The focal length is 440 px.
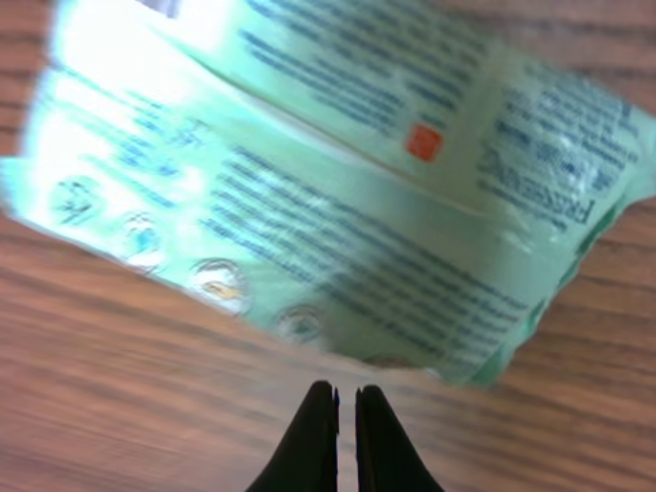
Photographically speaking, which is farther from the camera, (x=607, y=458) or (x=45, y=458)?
(x=45, y=458)

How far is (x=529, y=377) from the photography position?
0.112 m

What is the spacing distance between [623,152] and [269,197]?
0.201 ft

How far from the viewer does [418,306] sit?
0.266 ft

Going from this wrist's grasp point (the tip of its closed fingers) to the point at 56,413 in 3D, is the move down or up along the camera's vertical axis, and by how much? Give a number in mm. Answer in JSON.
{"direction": "down", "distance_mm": 19}

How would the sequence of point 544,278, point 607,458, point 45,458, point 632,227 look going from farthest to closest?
point 45,458
point 607,458
point 632,227
point 544,278

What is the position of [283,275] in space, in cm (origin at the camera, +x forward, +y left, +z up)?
(8.5, 0.8, -0.6)

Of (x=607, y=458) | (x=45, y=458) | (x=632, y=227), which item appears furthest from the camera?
(x=45, y=458)

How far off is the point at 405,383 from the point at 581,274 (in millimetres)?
53

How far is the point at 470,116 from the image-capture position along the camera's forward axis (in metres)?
0.073

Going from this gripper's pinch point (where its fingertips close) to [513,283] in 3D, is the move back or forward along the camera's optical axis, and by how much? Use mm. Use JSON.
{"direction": "back", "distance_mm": 18}

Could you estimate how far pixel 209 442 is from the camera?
14.0cm

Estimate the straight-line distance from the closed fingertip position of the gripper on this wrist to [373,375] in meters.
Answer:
0.027

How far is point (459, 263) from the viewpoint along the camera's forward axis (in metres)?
0.077

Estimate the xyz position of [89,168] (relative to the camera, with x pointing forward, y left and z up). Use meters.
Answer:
(0.090, 0.047, 0.015)

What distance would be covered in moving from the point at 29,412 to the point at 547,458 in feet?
0.529

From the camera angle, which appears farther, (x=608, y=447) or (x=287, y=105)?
(x=608, y=447)

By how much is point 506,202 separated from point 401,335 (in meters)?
0.031

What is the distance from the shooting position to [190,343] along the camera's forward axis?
0.424 feet

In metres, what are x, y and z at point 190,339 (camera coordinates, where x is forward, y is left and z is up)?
(0.129, 0.039, -0.027)

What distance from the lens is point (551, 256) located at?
0.074 m

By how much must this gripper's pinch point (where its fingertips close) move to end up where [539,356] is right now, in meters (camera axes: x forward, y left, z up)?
(0.015, -0.048, 0.006)

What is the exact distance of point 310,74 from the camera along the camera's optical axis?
0.251ft

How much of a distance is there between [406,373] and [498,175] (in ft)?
0.215

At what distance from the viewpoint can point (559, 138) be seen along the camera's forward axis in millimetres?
71

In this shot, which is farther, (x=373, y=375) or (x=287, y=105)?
(x=373, y=375)

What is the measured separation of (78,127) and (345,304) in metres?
0.061
